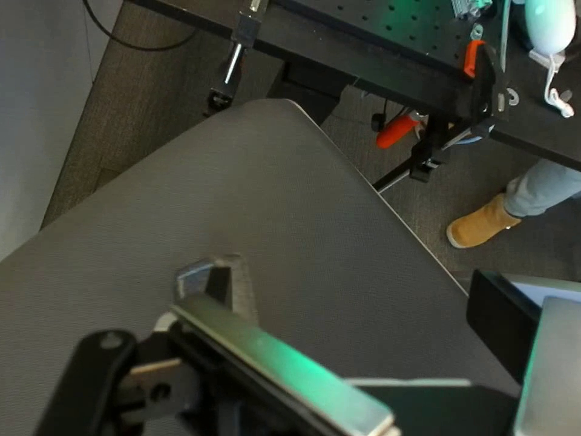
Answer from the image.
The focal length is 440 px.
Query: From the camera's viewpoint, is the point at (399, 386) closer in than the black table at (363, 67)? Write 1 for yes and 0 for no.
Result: 1
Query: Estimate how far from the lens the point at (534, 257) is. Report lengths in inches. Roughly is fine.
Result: 55 in.
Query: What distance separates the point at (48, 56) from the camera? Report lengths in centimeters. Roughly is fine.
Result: 78 cm.
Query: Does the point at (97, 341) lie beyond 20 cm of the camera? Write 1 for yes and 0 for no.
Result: 0
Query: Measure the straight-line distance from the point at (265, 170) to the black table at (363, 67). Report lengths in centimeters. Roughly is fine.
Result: 13 cm.
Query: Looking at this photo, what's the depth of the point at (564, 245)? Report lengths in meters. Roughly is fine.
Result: 1.44 m.
